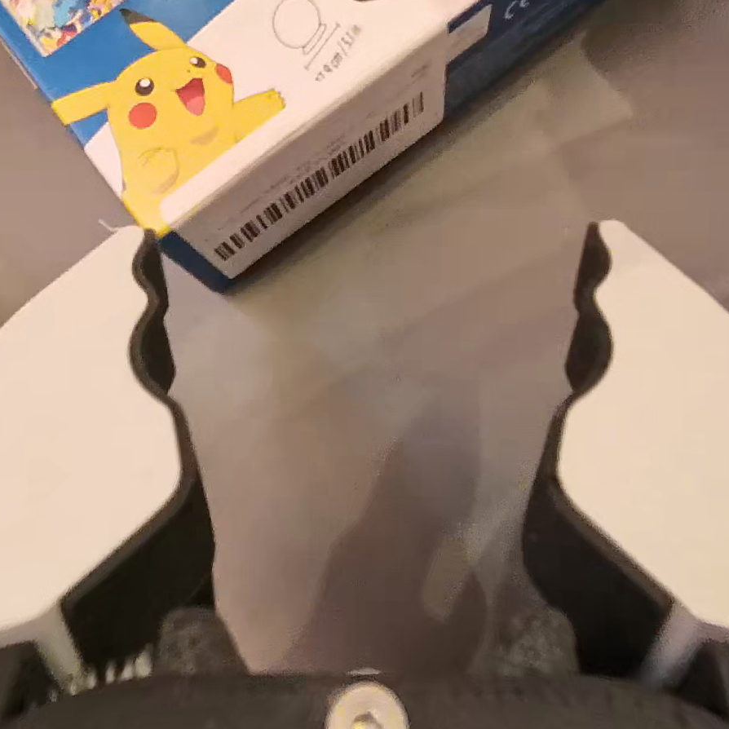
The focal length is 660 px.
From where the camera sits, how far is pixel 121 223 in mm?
191

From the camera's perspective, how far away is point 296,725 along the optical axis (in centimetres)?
5.4

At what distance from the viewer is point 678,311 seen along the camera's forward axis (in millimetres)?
97

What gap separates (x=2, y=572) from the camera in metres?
0.067

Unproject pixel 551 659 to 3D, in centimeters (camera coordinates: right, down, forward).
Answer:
(1.6, 2.4, 6.0)

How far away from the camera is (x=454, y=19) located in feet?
0.460

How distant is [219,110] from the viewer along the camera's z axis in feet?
0.460

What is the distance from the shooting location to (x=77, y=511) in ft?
0.238

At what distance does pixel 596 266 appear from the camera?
11.0 cm

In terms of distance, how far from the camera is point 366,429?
177 millimetres
